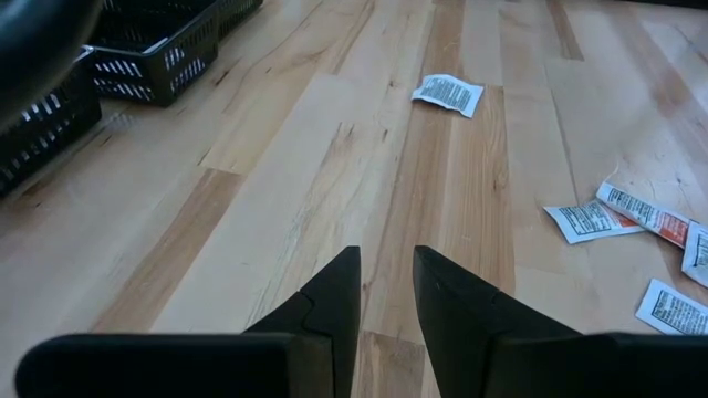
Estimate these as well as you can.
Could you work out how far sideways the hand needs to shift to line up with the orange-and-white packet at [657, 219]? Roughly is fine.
Right 0.18 metres
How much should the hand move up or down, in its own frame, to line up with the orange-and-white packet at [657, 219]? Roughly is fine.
Down 0.03 metres
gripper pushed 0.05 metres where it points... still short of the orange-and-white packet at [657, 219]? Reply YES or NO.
YES
